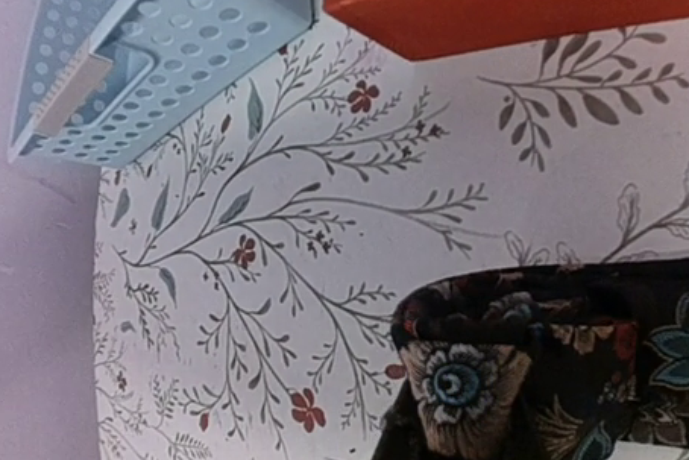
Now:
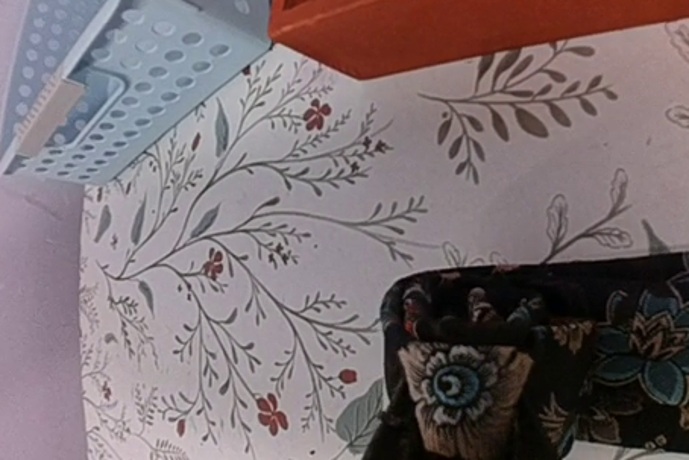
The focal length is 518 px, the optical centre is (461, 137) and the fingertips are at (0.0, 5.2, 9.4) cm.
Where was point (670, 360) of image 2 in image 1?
out of view
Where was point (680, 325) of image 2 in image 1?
out of view
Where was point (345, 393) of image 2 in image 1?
[391, 390]
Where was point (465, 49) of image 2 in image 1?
[530, 31]
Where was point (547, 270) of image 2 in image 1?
[613, 271]
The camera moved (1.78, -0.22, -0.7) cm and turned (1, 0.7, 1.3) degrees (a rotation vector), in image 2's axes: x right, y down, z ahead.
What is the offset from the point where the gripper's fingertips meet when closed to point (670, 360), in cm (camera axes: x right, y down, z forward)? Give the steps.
Same point in image 1: out of view, so can't triangulate
Depth ≈ 10.9 cm
Right of the camera ≈ 5.0 cm
Down from the camera ≈ 5.3 cm
Offset = (right, down, depth) - fingertips = (5.0, 5.3, 10.9) - (0.0, 5.2, 9.4) = (5.0, 0.1, 1.5) cm
Would the fingertips close on that exact spot? maybe
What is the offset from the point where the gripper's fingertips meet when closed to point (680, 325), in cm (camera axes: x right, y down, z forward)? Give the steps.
Same point in image 1: out of view, so can't triangulate
Depth ≈ 10.9 cm
Right of the camera ≈ 5.2 cm
Down from the camera ≈ 4.4 cm
Offset = (right, down, depth) - fingertips = (5.2, 4.4, 10.9) - (0.0, 5.2, 9.4) = (5.2, -0.8, 1.5) cm
Would the fingertips close on that exact spot? no
